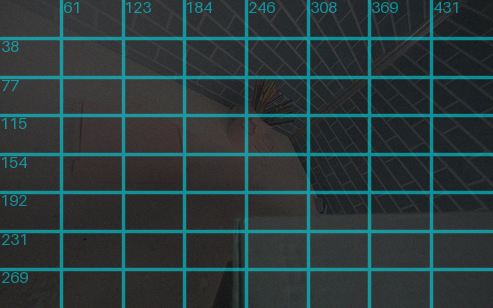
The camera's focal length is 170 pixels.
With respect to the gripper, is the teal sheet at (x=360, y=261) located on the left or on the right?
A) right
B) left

A

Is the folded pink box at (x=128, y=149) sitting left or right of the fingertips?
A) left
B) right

A

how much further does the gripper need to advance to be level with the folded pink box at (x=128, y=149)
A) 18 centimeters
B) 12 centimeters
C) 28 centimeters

A

